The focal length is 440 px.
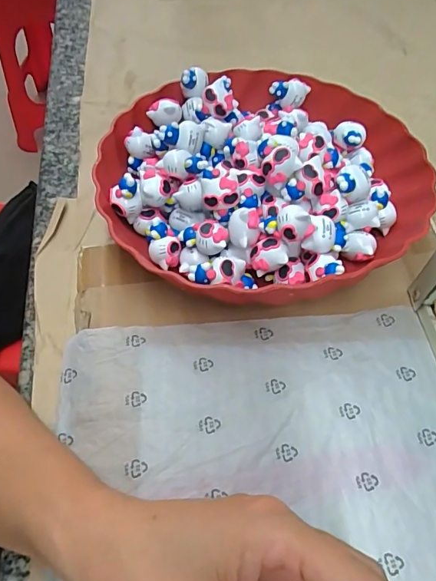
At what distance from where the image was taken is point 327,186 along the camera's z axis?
0.990ft

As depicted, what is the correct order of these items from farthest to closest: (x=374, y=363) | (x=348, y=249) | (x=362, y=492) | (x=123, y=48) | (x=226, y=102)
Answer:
(x=123, y=48), (x=226, y=102), (x=348, y=249), (x=374, y=363), (x=362, y=492)

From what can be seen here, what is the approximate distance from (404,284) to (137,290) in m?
0.20

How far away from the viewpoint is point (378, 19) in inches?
21.14

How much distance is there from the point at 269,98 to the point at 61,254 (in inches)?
9.05

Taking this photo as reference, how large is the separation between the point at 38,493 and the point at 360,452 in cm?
17.0

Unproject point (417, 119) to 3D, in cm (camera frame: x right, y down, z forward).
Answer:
(20.2, -17.3, 44.0)

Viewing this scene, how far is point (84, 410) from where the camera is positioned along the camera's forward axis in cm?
25.4

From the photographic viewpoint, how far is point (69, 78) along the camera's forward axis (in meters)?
0.47

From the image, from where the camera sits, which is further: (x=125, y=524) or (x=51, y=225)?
(x=51, y=225)

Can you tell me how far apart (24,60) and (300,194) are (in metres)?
1.59

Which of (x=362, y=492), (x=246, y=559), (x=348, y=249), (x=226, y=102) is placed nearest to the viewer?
(x=246, y=559)

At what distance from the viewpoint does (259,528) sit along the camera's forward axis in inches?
5.76

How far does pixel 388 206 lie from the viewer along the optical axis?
323 mm

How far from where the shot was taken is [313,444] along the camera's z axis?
0.814 ft

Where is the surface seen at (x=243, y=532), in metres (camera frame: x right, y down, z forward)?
(0.009, 0.081, 0.146)

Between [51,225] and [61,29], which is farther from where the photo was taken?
[61,29]

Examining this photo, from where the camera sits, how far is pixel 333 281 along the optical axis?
25.7 cm

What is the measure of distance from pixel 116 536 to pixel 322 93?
0.38m

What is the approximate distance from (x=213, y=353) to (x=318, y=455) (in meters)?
0.09

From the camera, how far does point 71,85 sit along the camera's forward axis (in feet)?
1.50

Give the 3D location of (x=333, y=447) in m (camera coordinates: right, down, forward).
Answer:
(0.066, 0.090, 0.248)

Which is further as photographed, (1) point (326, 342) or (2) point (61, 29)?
(2) point (61, 29)
